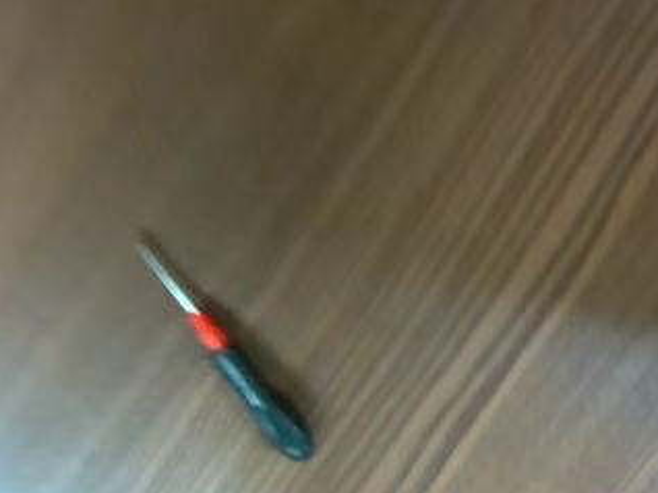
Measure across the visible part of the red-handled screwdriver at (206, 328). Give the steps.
Physical size ≈ 14.5 cm
Opposite edges: (141, 240), (305, 459)
Apparent size = √((305 − 141)² + (459 − 240)²) = 274 px
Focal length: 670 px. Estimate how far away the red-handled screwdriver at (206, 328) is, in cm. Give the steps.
Depth = focal length × physical size ÷ apparent size = 670 × 14.5 ÷ 274 = 35.5 cm
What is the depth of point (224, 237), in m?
0.355
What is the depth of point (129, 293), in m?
0.357
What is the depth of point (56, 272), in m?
0.355
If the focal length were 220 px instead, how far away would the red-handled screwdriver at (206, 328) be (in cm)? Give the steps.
Depth = focal length × physical size ÷ apparent size = 220 × 14.5 ÷ 274 = 11.6 cm
